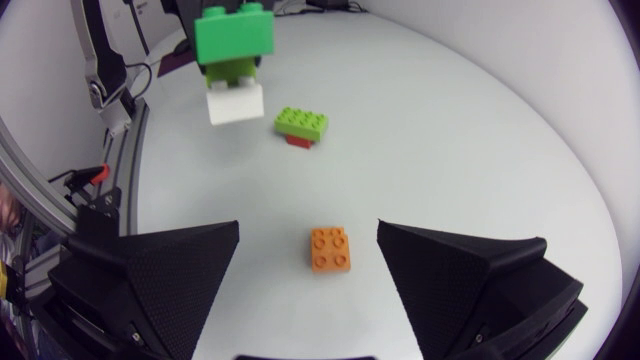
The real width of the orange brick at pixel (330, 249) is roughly 1.2 in.
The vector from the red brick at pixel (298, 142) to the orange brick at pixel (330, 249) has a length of 6.4 in.
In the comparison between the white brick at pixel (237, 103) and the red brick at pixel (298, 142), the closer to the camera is the white brick.
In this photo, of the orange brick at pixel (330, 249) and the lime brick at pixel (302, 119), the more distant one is the lime brick.
